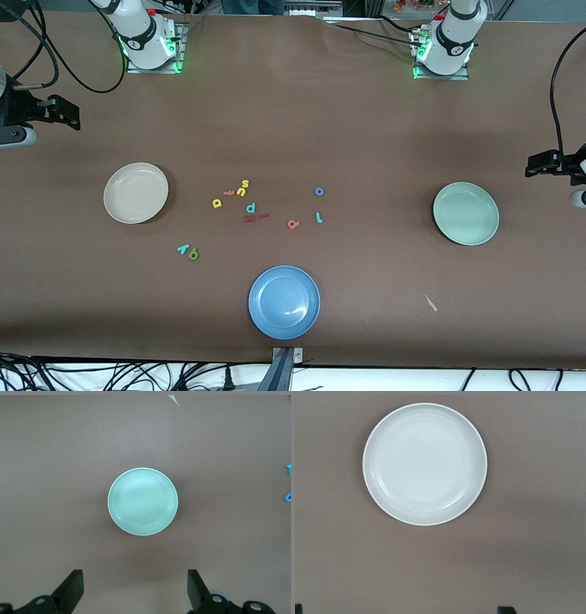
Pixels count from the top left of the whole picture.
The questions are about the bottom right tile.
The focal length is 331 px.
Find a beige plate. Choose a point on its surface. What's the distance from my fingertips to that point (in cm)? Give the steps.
Where the fingertips would meet: at (403, 613), depth ≈ 16.4 cm
Beige plate: at (423, 464), depth ≈ 54.4 cm
Ahead = object depth − fingertip depth = 54.4 − 16.4 = 38.0 cm
Right of the fingertips ≈ 0.9 cm
Down from the fingertips ≈ -10.8 cm
Distance = √(ahead² + right² + down²) = √(38.0² + 0.9² + (-10.8)²) = 39.5 cm
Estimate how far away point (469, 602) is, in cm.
61.8
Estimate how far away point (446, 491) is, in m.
0.556
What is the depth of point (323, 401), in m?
0.524
